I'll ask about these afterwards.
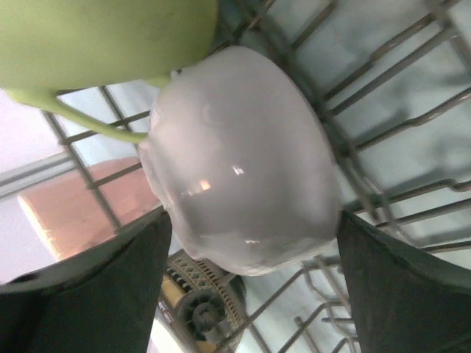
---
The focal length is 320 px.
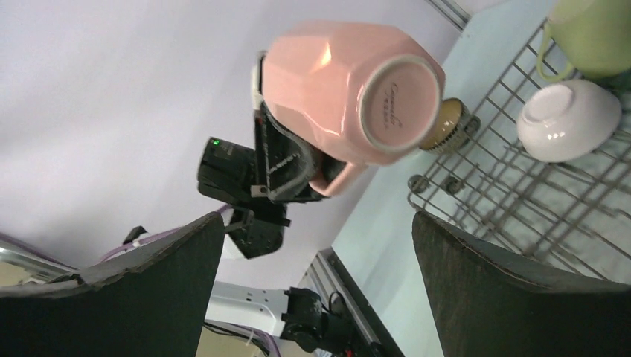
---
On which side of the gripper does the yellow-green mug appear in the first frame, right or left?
left
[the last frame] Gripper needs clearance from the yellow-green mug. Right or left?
left
